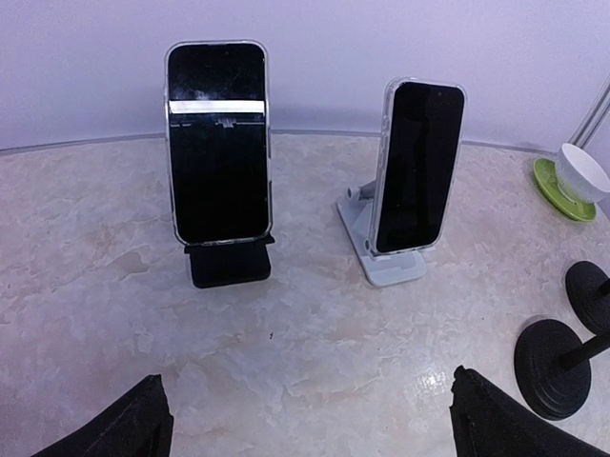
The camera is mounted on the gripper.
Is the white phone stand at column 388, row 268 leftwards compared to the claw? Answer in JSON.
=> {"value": false}
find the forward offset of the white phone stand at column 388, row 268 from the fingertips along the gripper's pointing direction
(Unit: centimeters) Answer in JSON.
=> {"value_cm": 20.1}
